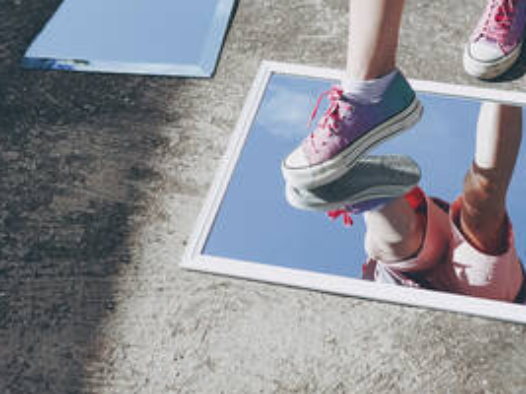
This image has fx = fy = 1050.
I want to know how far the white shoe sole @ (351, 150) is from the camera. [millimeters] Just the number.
1577
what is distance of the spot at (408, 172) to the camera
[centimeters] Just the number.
173.9
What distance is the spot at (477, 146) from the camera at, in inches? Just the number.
70.1
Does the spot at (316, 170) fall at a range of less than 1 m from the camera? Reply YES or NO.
NO
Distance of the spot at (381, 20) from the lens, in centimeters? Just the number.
152.0
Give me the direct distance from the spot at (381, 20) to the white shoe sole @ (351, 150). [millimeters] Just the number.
204
